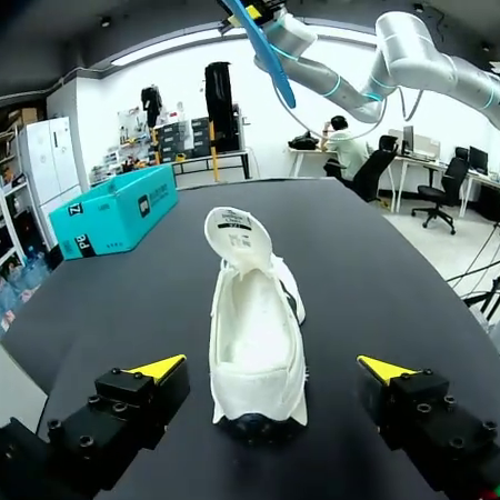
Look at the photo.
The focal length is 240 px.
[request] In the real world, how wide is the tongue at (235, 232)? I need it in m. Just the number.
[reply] 0.048
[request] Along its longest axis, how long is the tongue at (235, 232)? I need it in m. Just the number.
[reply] 0.078
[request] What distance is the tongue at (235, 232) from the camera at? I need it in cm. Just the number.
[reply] 22.0
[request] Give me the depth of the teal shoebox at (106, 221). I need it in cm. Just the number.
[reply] 46.1
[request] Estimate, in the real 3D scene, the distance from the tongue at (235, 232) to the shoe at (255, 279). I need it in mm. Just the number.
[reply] 48
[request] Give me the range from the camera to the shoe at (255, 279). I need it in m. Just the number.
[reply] 0.221
